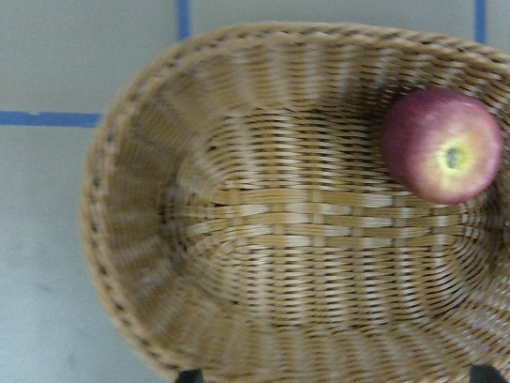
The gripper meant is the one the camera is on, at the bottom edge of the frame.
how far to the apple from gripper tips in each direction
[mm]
76 mm right, then 95 mm up, then 125 mm forward
